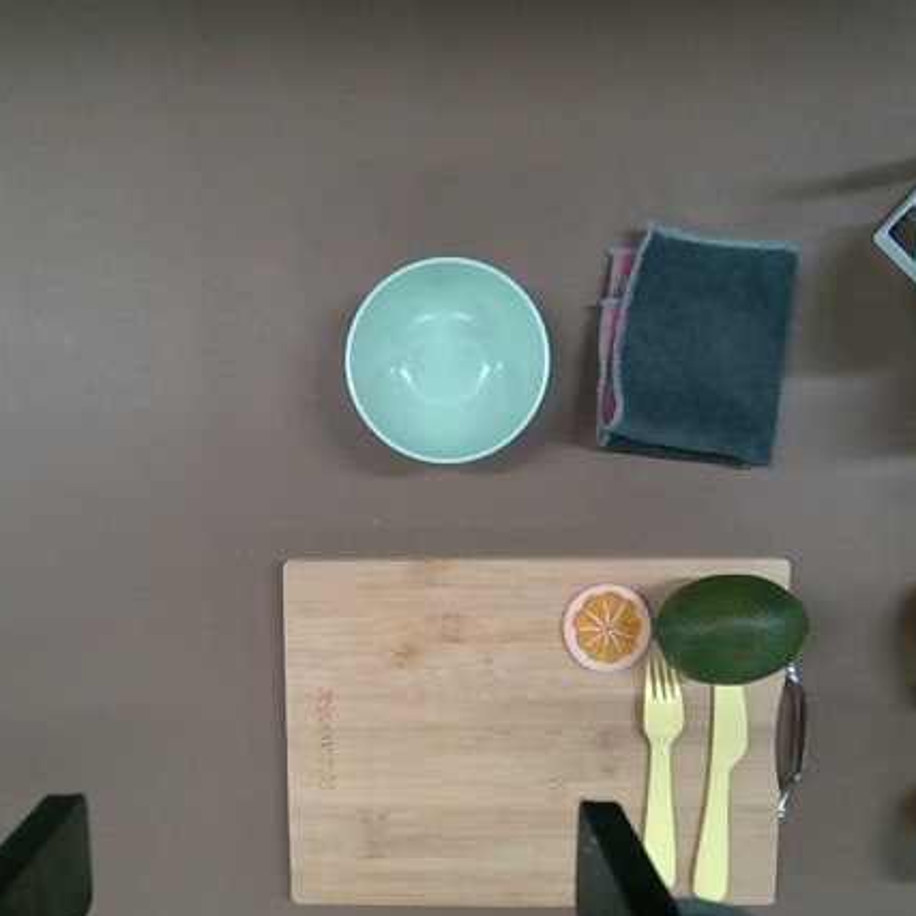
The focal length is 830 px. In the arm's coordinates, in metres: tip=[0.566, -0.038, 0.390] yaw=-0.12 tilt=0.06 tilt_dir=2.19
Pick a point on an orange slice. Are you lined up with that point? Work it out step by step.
Orange slice: at (608, 623)
Spot straight below the gripper: (396, 567)
Gap right in the image ≈ 0.135 m
Gap up in the image ≈ -0.037 m
Image right, in the arm's axes = (cos(yaw), sin(yaw)) = (cos(-0.12), sin(-0.12)) = (0.993, -0.120)
Image up, in the arm's axes = (-sin(yaw), cos(yaw)) = (0.120, 0.993)
Move = gap right × image right + gap up × image up = 0.135 × (0.993, -0.120) + (-0.037) × (0.120, 0.993) = (0.130, -0.053) m
Goal = tip + move = (0.566, -0.038) + (0.130, -0.053) = (0.696, -0.091) m
Distance to move = √(0.130² + (-0.053)²) = 0.140 m
Lined up (within 0.02 m)? 0.140 ≥ 0.02, so no
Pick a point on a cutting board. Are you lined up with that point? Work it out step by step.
Cutting board: at (449, 739)
Spot straight below the gripper: (396, 567)
Gap right in the image ≈ 0.033 m
Gap up in the image ≈ -0.115 m
Image right, in the arm's axes = (cos(yaw), sin(yaw)) = (cos(-0.12), sin(-0.12)) = (0.993, -0.120)
Image up, in the arm's axes = (-sin(yaw), cos(yaw)) = (0.120, 0.993)
Move = gap right × image right + gap up × image up = 0.033 × (0.993, -0.120) + (-0.115) × (0.120, 0.993) = (0.019, -0.118) m
Goal = tip + move = (0.566, -0.038) + (0.019, -0.118) = (0.585, -0.156) m
Distance to move = √(0.019² + (-0.118)²) = 0.120 m
Lined up (within 0.02 m)? 0.120 ≥ 0.02, so no
